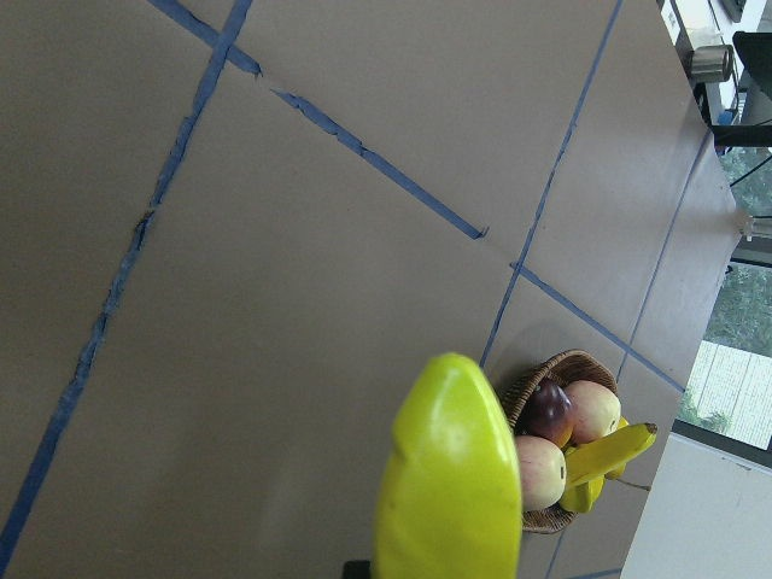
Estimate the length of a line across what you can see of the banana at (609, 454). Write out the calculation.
Actual size ~ 3.7 cm
Edge pixels: (603, 437), (615, 468)
Size in the image = sqrt((615 - 603)**2 + (468 - 437)**2) = 33 px
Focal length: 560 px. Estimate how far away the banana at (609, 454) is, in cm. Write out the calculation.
Distance from the camera = focal length * actual size / size in the image = 560 * 3.7 / 33 = 62.8 cm
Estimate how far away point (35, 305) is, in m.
0.293
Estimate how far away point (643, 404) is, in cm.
102.3
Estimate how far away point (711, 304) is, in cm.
119.4
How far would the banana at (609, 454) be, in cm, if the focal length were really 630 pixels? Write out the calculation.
Distance from the camera = focal length * actual size / size in the image = 630 * 3.7 / 33 = 70.6 cm
